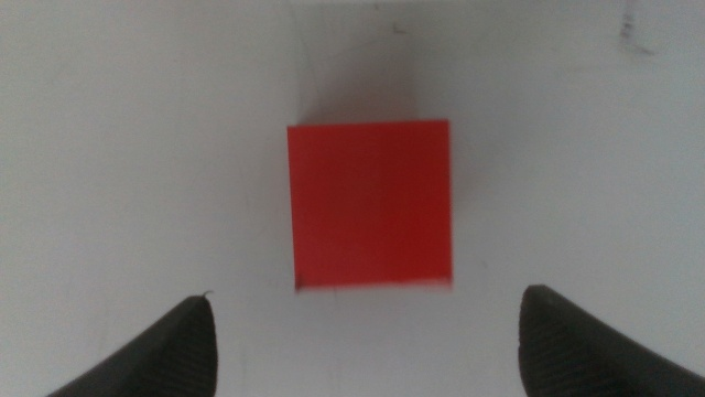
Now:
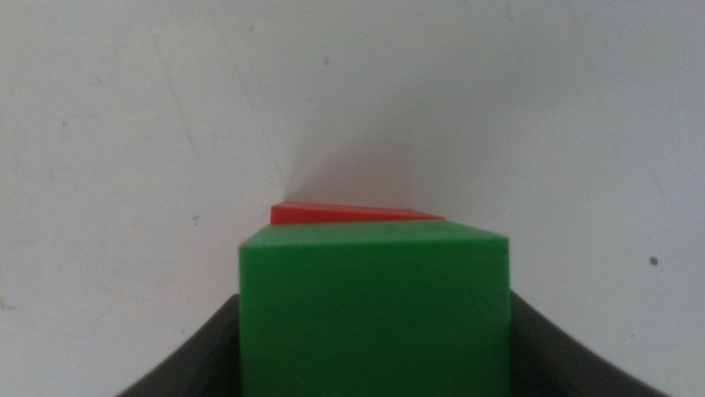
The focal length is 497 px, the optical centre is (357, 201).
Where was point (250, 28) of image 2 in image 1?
out of view
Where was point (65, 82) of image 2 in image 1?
out of view
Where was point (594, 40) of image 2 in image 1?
out of view
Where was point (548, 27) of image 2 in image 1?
out of view
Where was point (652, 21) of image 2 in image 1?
out of view
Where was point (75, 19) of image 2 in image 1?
out of view
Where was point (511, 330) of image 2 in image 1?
on the gripper
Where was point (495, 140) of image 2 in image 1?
out of view
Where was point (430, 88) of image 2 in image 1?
out of view
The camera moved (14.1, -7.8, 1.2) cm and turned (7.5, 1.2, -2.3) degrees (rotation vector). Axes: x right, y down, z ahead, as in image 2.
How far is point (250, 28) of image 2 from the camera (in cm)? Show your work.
In image 1: out of view, so can't triangulate
Estimated depth: about 18.5 cm
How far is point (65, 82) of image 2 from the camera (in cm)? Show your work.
In image 1: out of view, so can't triangulate
Estimated depth: about 18.1 cm
